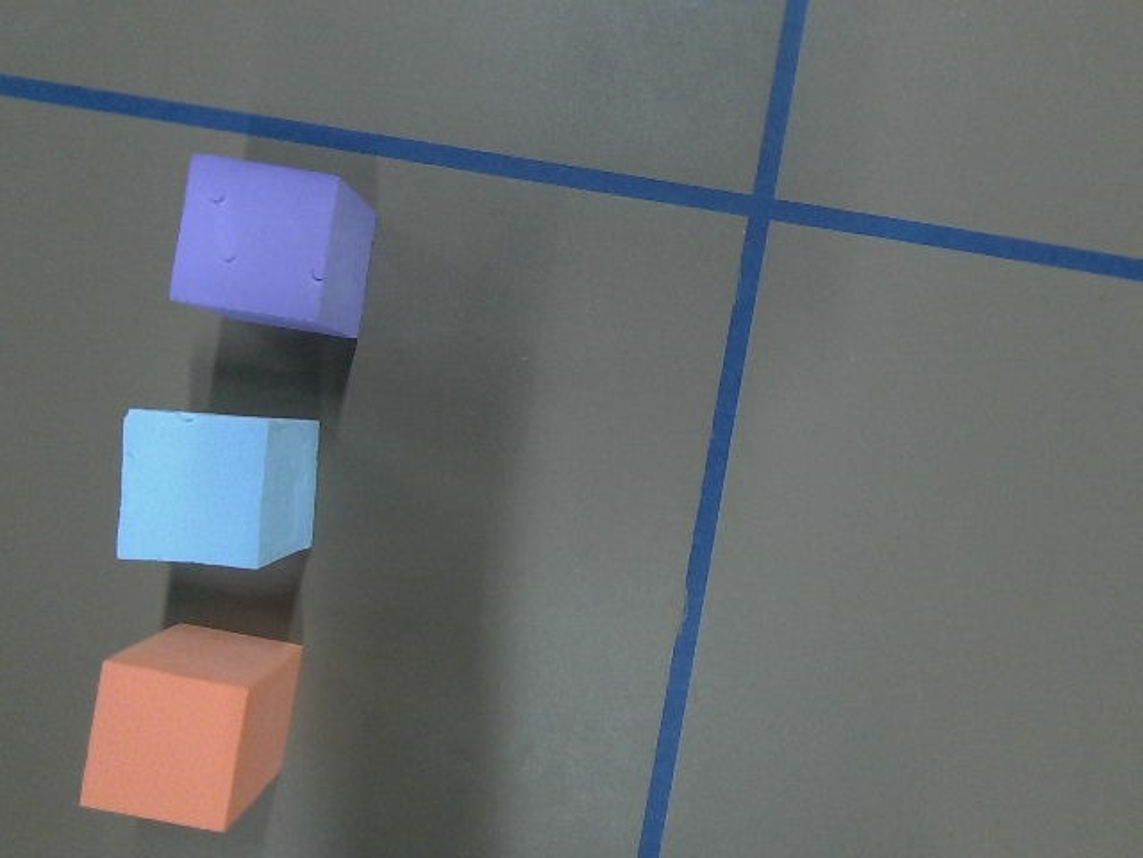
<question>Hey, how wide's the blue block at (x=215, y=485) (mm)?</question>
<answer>57 millimetres</answer>
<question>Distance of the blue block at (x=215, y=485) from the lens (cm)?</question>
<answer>31.1 centimetres</answer>
